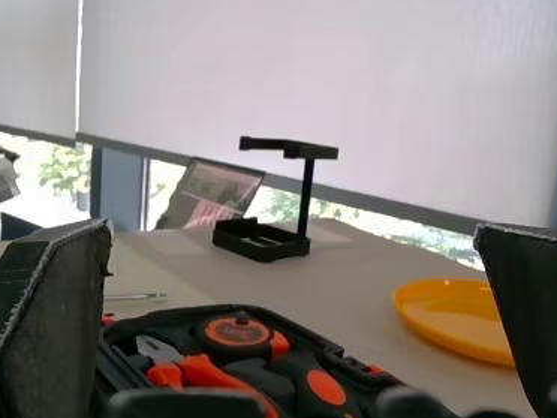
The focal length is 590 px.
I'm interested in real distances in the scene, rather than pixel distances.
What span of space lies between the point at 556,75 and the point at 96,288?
0.902 metres

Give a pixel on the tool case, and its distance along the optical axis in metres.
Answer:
[235, 367], 0.377 metres

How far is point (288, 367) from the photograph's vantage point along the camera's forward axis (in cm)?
38.0

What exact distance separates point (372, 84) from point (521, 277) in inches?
39.43

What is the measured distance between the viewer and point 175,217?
1202mm

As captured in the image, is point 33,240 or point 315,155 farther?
point 315,155

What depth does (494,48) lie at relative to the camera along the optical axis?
36.02 inches

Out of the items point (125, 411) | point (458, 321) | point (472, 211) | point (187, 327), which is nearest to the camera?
point (125, 411)

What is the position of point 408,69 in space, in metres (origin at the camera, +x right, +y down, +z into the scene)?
(0.216, -0.233, 1.008)

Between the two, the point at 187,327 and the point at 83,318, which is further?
the point at 187,327

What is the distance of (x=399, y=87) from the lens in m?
1.021

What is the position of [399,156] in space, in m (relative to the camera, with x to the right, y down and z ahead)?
(0.205, -0.090, 1.025)

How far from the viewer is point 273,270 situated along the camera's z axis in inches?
27.04

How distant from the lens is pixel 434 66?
977 millimetres

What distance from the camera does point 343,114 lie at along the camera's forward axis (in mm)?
1099

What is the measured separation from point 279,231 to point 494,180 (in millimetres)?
366

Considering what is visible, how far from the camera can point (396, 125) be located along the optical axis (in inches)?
40.49

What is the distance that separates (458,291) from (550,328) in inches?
21.74
